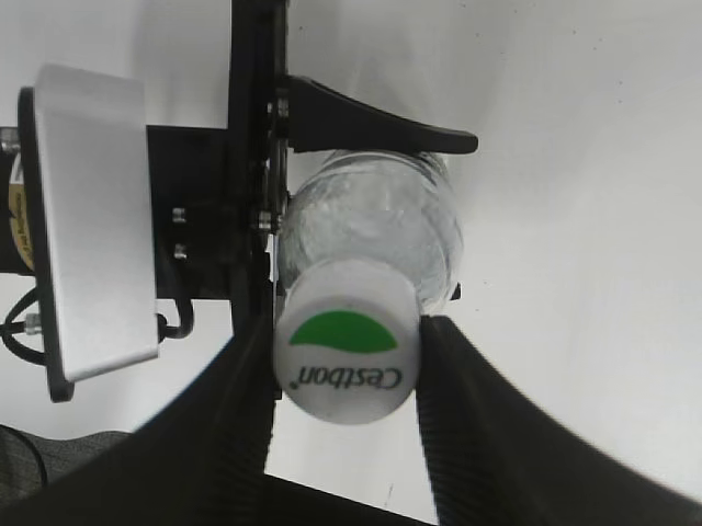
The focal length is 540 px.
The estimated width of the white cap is 2.9 cm.
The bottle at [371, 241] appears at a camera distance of 15.7 cm.
